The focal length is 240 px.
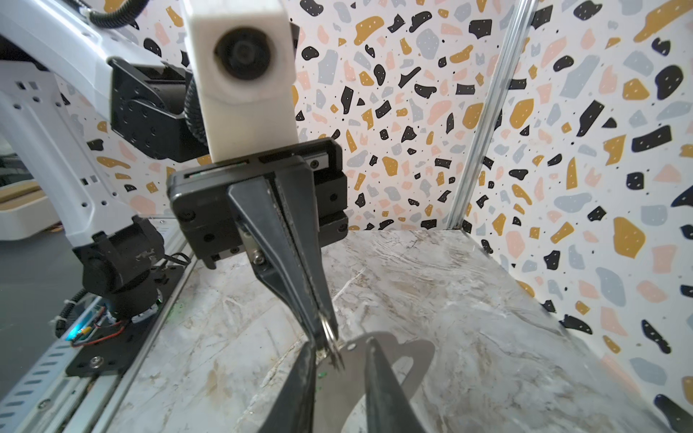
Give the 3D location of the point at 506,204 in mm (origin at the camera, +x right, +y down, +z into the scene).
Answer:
(425, -22, 624)

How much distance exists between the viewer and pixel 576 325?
46.8cm

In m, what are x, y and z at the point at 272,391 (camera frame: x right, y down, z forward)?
(-0.091, 0.222, 0.324)

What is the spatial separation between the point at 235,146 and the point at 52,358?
44.5cm

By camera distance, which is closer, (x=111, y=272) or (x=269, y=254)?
(x=269, y=254)

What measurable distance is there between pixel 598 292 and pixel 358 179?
546 millimetres

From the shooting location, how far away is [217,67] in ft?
0.304

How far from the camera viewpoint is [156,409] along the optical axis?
11.63 inches

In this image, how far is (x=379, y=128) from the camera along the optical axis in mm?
657

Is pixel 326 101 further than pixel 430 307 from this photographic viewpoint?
Yes

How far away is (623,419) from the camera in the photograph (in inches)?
13.26

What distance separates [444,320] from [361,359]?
21.8cm

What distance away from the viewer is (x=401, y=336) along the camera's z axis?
16.27 inches

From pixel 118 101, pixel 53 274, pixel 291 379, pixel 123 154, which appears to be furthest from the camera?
pixel 123 154

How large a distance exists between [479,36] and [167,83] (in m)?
0.679

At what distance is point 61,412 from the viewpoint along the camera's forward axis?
11.17 inches

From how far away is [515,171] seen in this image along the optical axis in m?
0.598

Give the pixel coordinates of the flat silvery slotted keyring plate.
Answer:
(397,356)
